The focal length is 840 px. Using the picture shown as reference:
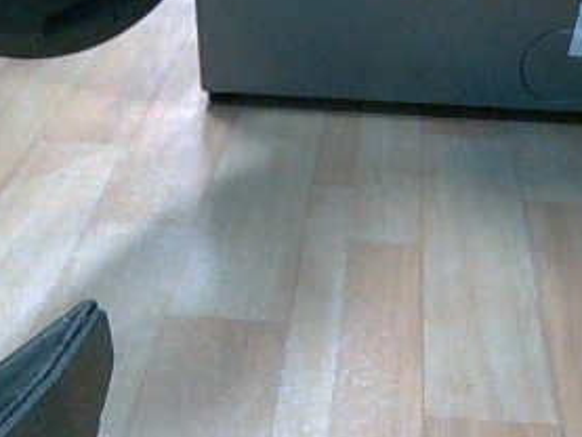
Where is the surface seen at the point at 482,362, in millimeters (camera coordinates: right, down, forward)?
(194, 145, 840)

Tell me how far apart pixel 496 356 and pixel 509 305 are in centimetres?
8.2

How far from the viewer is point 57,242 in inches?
38.98

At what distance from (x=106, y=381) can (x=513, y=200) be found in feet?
3.315

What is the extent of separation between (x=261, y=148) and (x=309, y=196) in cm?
13.3

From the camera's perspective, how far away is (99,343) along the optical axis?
103mm

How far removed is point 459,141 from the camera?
1.185 m

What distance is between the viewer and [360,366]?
2.740ft

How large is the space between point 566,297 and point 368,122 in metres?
0.430

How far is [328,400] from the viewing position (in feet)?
2.624

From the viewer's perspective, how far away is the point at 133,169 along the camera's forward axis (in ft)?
3.656

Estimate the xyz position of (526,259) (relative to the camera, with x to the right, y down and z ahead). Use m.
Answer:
(0.277, 0.048, 0.970)

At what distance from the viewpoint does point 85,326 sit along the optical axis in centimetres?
9.8

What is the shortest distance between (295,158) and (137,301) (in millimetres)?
334

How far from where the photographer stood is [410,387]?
81.1cm

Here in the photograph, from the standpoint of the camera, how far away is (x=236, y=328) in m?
0.875

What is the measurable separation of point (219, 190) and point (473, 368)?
1.357 ft

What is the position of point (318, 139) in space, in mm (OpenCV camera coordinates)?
(40, -112, 1183)
